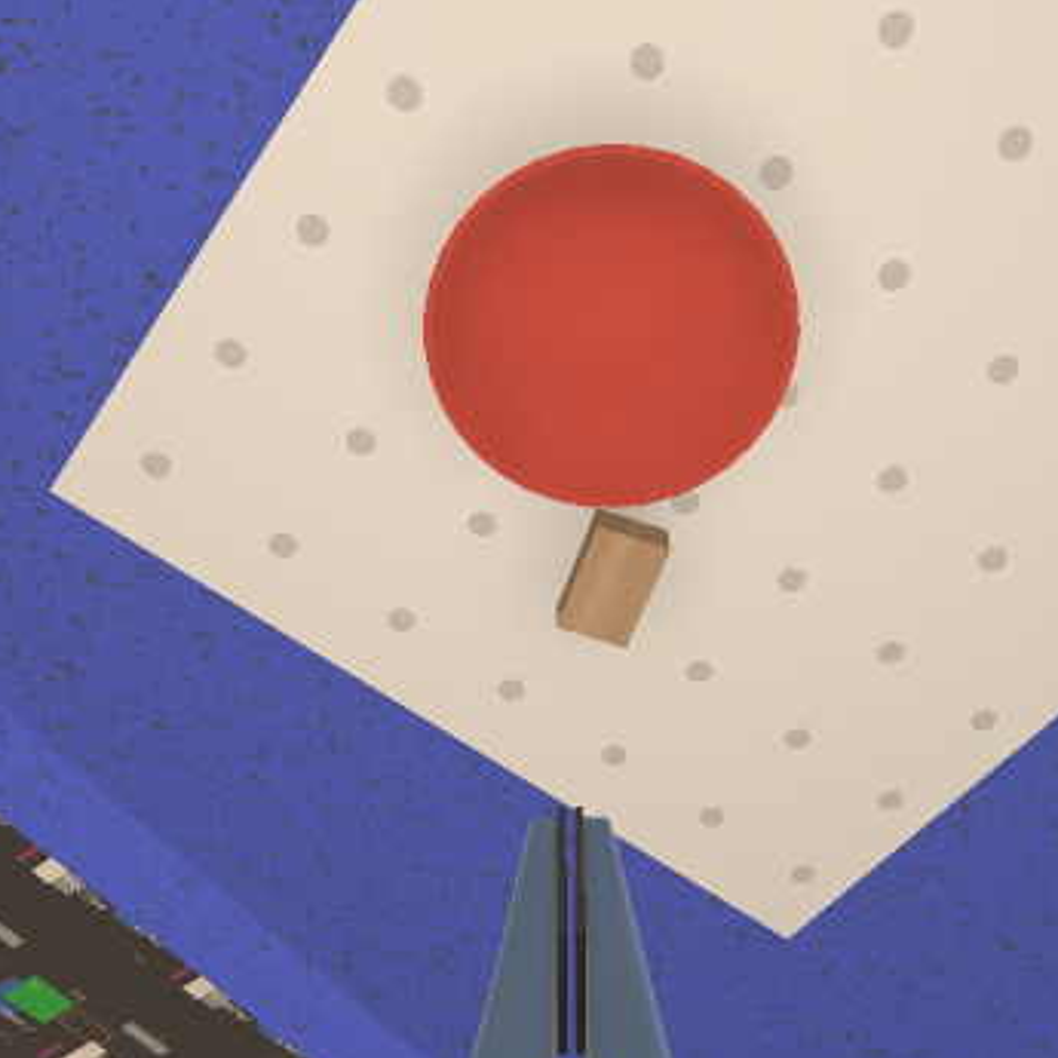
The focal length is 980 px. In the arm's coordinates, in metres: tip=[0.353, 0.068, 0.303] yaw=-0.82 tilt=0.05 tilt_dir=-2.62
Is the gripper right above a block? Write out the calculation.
Block: at (611, 578)
Going straight down, the gripper lands at: (576, 273)
Gap right in the image ≈ 0.015 m
Gap up in the image ≈ -0.120 m
Image right, in the arm's axes = (cos(yaw), sin(yaw)) = (cos(-0.82), sin(-0.82)) = (0.682, -0.731)
Image up, in the arm's axes = (-sin(yaw), cos(yaw)) = (0.731, 0.682)
Move = gap right * image right + gap up * image up = 0.015 * (0.682, -0.731) + (-0.120) * (0.731, 0.682) = (-0.077, -0.093) m
New position = tip + move = (0.353, 0.068) + (-0.077, -0.093) = (0.276, -0.025) m
Distance to move = sqrt((-0.077)^2 + (-0.093)^2) = 0.121 m
Lined up (within 0.02 m)? 0.121 >= 0.02, so no
